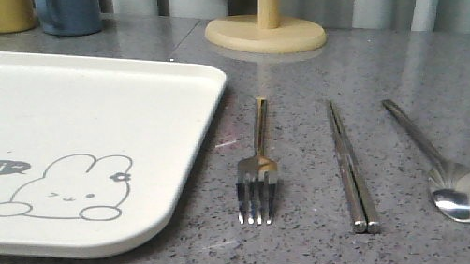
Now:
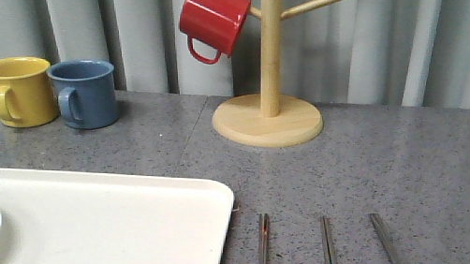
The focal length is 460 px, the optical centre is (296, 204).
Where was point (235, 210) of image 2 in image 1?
[228, 95]
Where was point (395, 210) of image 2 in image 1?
[411, 99]
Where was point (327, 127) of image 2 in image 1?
[330, 42]
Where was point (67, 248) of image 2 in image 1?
[31, 114]
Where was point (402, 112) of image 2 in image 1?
[412, 34]
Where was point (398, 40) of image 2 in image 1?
out of view
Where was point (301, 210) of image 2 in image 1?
[304, 96]
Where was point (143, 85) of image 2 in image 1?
[131, 7]
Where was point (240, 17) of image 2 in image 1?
out of view
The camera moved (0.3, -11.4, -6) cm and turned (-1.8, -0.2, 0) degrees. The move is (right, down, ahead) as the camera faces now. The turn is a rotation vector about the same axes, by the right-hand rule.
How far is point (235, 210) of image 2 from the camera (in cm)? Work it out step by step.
Same point in image 1: (228, 95)
Lens distortion: small
With the camera's turn undone = (228, 95) rotated by (1.8, 0.2, 0) degrees = (229, 80)
Parallax in y = 80 - 210 = -130 px
Pixels from centre = 80 - 204 = -124 px
Depth = (focal length · move down - pixels from centre · move ahead) / parallax = (460 · (-11.4) - (-124) · (-6)) / (-130) = (-5244 - 744) / (-130) = -5988 / (-130) = 46.1 cm
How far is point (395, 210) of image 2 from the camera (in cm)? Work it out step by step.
Same point in image 1: (411, 99)
Lens distortion: small
With the camera's turn undone = (411, 99) rotated by (1.8, 0.2, 0) degrees = (414, 84)
Parallax in y = 84 - 210 = -126 px
Pixels from centre = 84 - 204 = -120 px
Depth = (focal length · move down - pixels from centre · move ahead) / parallax = (460 · (-11.4) - (-120) · (-6)) / (-126) = (-5244 - 720) / (-126) = -5964 / (-126) = 47.3 cm
